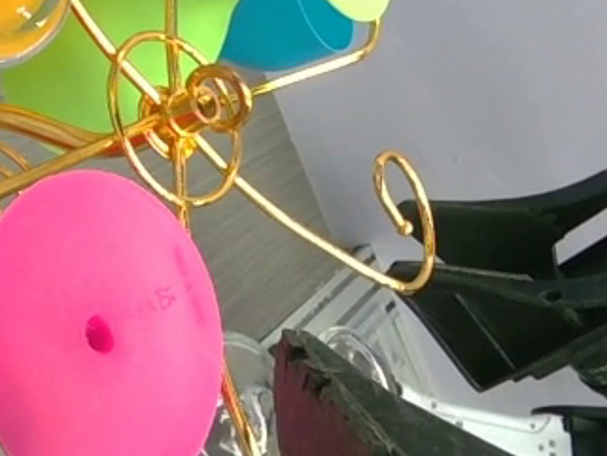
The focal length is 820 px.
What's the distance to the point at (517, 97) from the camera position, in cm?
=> 80.2cm
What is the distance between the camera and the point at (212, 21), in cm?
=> 35.0cm
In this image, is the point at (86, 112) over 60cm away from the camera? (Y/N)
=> N
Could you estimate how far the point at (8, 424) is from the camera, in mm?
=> 152mm
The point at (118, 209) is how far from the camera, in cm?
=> 18.3cm
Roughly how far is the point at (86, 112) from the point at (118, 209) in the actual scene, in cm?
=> 19.9cm
